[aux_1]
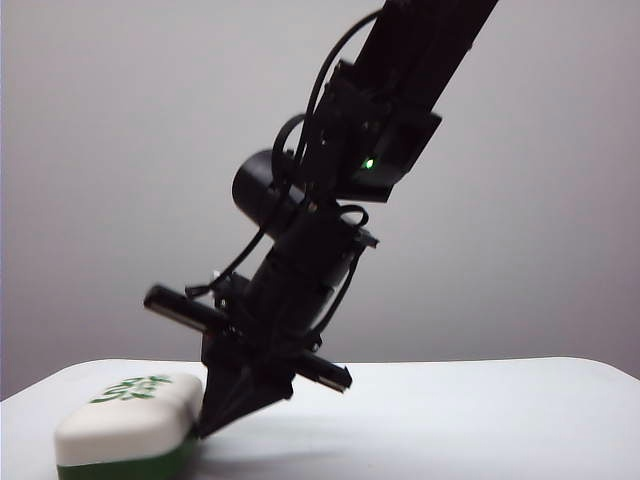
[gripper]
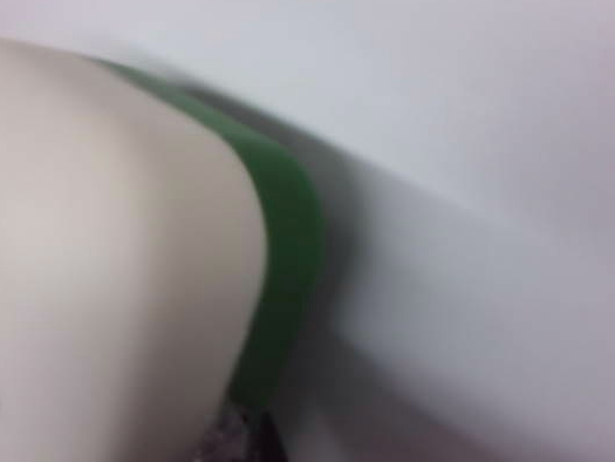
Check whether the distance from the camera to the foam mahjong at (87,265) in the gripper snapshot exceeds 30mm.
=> Yes.
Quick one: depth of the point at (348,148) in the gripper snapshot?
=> ~121mm.
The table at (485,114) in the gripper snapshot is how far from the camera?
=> ~107mm.
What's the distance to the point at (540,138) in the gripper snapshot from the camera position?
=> ~102mm.
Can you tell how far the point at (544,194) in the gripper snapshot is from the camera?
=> ~103mm.
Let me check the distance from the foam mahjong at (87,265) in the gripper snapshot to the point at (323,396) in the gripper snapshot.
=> ~72mm.
